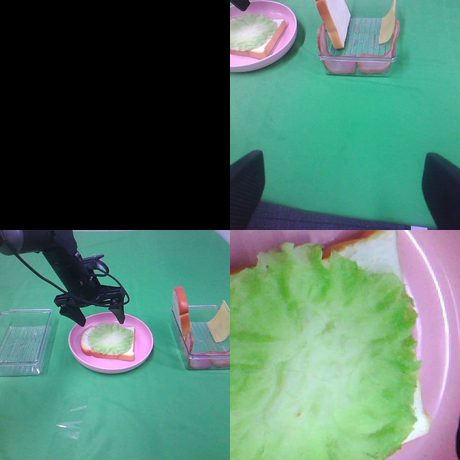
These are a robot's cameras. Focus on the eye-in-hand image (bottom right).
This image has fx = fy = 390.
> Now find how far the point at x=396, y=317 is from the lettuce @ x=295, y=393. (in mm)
59 millimetres
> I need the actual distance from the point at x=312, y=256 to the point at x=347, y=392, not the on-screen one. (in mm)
64 millimetres
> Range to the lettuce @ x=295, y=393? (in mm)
174 millimetres
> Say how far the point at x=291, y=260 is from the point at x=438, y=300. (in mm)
90 millimetres
